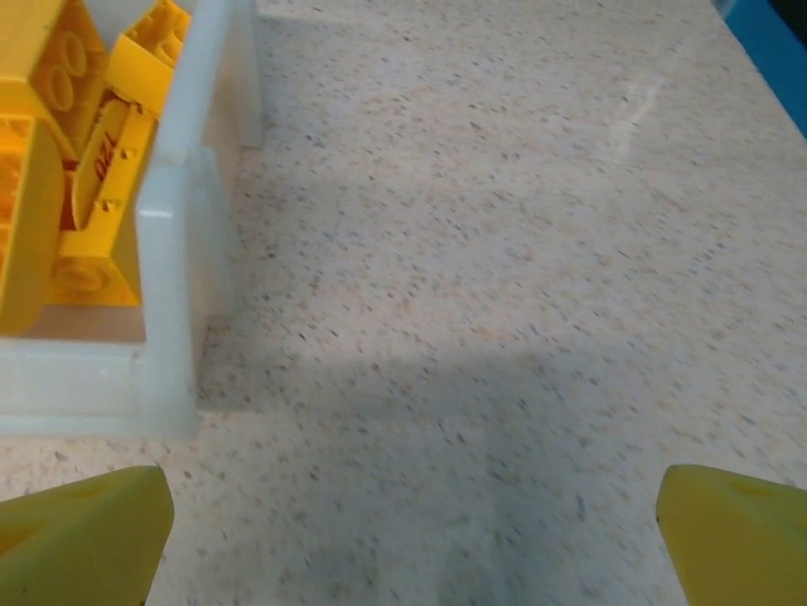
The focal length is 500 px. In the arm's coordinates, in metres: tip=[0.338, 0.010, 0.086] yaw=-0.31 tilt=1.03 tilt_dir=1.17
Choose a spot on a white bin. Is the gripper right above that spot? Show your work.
White bin: pixel (96, 371)
Spot straight below the gripper: (377, 543)
Error right in the image ≈ -0.079 m
Error up in the image ≈ 0.034 m
Image right, in the arm's axes = (cos(yaw), sin(yaw)) = (cos(-0.31), sin(-0.31)) = (0.952, -0.305)
Image up, in the arm's axes = (-sin(yaw), cos(yaw)) = (0.305, 0.952)
Move = error right × image right + error up × image up = -0.079 × (0.952, -0.305) + 0.034 × (0.305, 0.952) = (-0.065, 0.056) m
Goal = tip + move = (0.338, 0.010) + (-0.065, 0.056) = (0.273, 0.066) m
Length of the move = √((-0.065)² + 0.056²) = 0.086 m
Lined up (within 0.02 m)? 0.086 ≥ 0.02, so no
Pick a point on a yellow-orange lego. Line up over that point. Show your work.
Yellow-orange lego: pixel (52, 44)
Spot straight below the gripper: (377, 543)
Error right in the image ≈ -0.110 m
Error up in the image ≈ 0.126 m
Image right, in the arm's axes = (cos(yaw), sin(yaw)) = (cos(-0.31), sin(-0.31)) = (0.952, -0.305)
Image up, in the arm's axes = (-sin(yaw), cos(yaw)) = (0.305, 0.952)
Move = error right × image right + error up × image up = -0.110 × (0.952, -0.305) + 0.126 × (0.305, 0.952) = (-0.066, 0.154) m
Goal = tip + move = (0.338, 0.010) + (-0.066, 0.154) = (0.272, 0.164) m
Length of the move = √((-0.066)² + 0.154²) = 0.168 m
Lined up already (within 0.02 m)? 0.168 ≥ 0.02, so no
